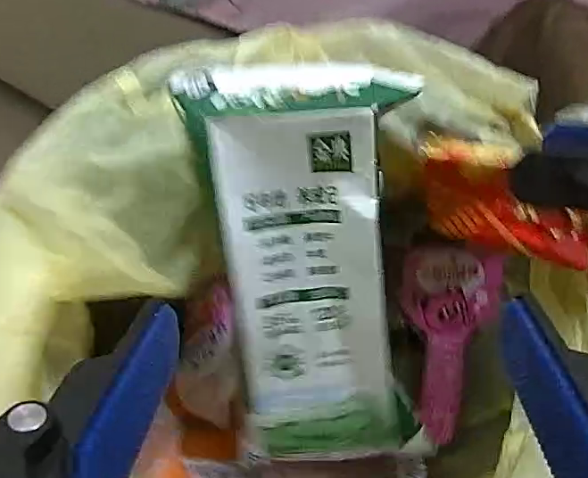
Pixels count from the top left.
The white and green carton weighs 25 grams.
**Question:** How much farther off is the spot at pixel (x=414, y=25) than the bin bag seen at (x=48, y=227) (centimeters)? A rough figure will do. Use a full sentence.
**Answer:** The distance from the camera to the spot at pixel (x=414, y=25) exceeds that to the bin bag seen at (x=48, y=227) by 34 cm.

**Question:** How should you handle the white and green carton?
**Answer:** Grip it gently by its sides, so that it isn't crushed and anything left inside doesn't leak out.

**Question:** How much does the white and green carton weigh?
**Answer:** It weighs 25 grams.

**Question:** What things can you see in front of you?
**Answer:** I can see a white and green carton, a pink item with a handle, a shiny red and gold wrapper, and some orange and pink packaging, all in a yellow plastic liner.

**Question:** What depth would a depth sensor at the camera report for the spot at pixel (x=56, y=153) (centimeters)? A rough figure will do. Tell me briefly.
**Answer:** The depth of the spot at pixel (x=56, y=153) is 16 cm.

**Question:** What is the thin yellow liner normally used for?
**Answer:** It is normally used to line a bin and hold rubbish.

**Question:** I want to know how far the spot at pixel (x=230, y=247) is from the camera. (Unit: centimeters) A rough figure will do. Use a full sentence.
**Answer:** The distance between the lens and the spot at pixel (x=230, y=247) is 19 cm.

